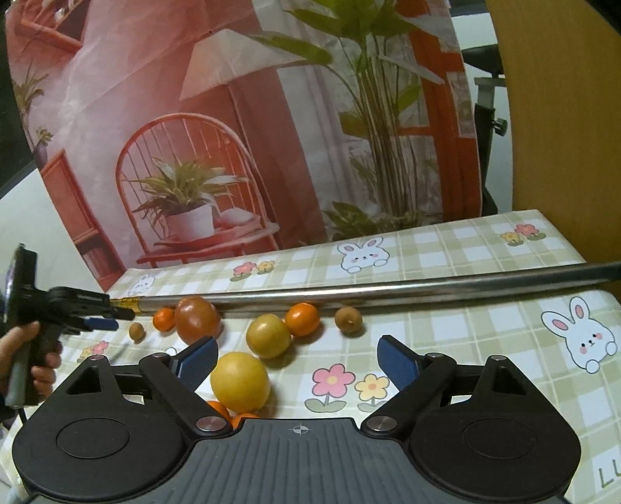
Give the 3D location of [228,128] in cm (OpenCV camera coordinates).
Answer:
(-15.0, -30.4, 55.2)

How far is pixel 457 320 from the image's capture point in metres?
0.260

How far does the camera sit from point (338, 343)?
292 millimetres

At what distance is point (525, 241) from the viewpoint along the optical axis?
1.026 feet

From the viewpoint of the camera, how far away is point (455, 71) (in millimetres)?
412

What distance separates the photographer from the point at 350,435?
56 mm

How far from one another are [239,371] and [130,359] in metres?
0.237

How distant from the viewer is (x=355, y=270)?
1.266ft

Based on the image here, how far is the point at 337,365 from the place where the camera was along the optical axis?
0.887 feet

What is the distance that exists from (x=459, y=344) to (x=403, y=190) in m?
0.428

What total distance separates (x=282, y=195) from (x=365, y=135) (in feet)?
0.746

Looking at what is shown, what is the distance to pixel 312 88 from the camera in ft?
1.597

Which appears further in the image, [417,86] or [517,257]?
[417,86]

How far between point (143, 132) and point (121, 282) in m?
0.367

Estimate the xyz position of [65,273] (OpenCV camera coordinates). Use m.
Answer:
(-1.139, 0.008, 1.079)

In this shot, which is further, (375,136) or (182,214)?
(182,214)

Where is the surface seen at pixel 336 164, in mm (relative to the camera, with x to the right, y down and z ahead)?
(80, -224, 579)

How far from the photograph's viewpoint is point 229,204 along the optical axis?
26.17 inches

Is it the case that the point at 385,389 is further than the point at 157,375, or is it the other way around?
the point at 385,389

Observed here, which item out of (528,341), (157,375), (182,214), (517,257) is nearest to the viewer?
(157,375)

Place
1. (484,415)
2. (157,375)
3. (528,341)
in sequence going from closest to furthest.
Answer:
(484,415), (157,375), (528,341)

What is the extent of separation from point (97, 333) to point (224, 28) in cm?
65.1

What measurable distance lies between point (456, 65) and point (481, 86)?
27.5 cm
